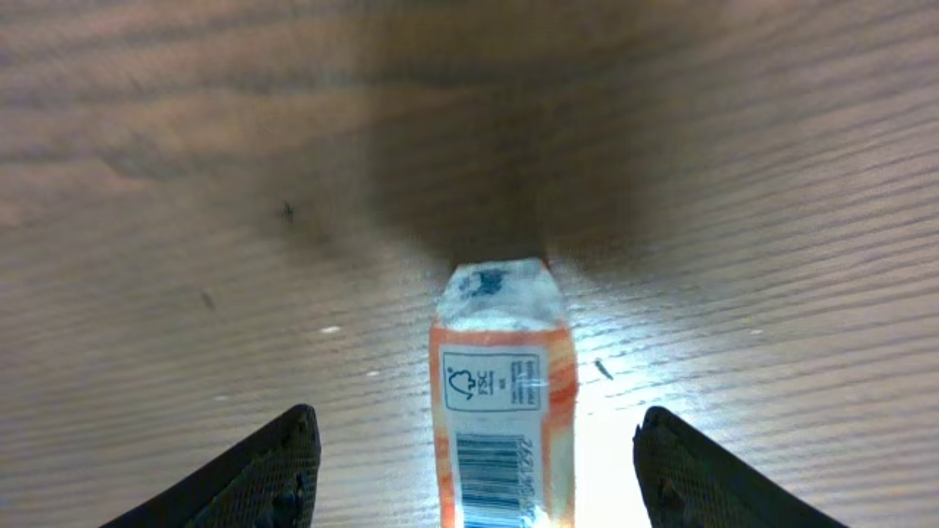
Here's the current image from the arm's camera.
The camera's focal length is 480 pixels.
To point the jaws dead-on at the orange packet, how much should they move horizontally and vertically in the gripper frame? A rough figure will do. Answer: You point straight at the orange packet after moving 0.01 metres to the right and 0.02 metres up.
